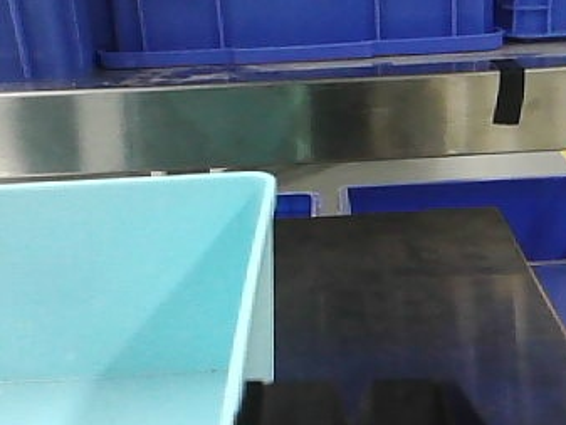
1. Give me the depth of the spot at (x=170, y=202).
0.388m from the camera.
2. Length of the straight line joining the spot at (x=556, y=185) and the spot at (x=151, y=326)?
Approximately 1.090m.
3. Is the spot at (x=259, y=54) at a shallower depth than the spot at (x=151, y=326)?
no
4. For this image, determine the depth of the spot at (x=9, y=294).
Estimated at 0.407m.
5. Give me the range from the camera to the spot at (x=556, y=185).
1.363m from the camera.
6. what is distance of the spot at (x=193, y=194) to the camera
I'd say 0.387m.
